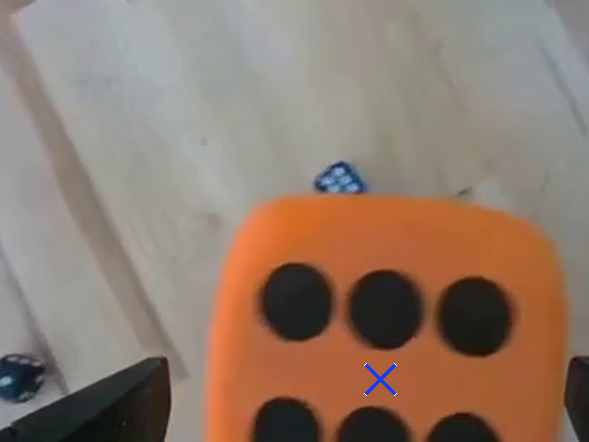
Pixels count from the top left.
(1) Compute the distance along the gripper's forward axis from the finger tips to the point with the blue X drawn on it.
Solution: 0.3 inches
